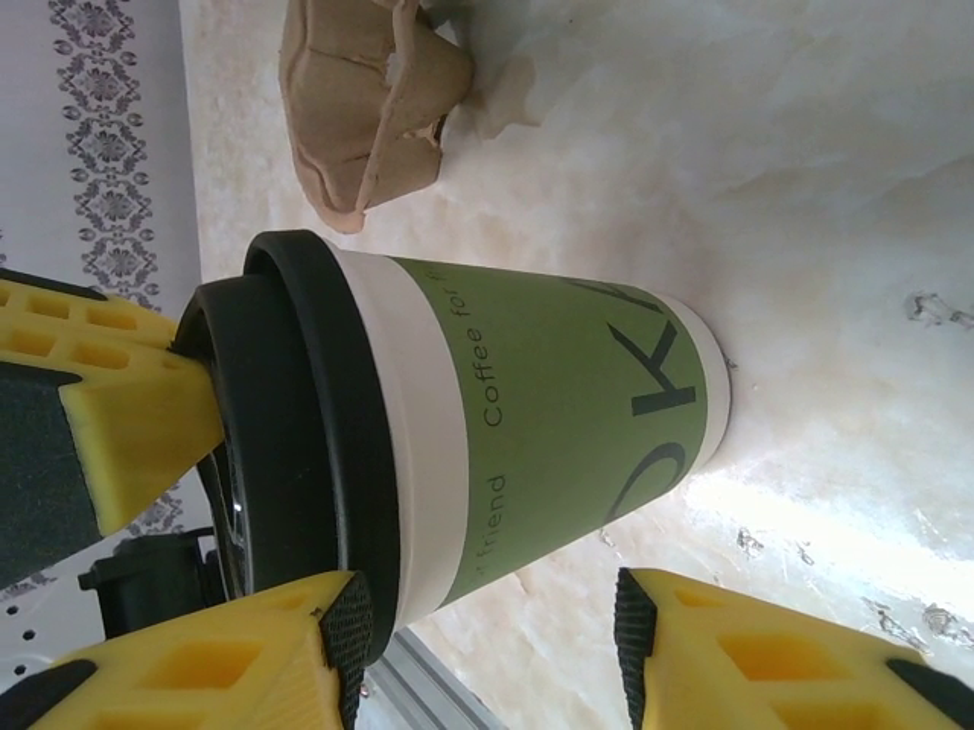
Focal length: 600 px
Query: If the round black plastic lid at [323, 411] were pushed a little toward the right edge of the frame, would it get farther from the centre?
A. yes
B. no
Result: B. no
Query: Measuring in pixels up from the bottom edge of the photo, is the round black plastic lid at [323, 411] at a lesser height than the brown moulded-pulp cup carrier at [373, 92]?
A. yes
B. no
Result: A. yes
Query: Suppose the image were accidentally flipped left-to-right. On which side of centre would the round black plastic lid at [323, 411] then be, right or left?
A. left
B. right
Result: B. right
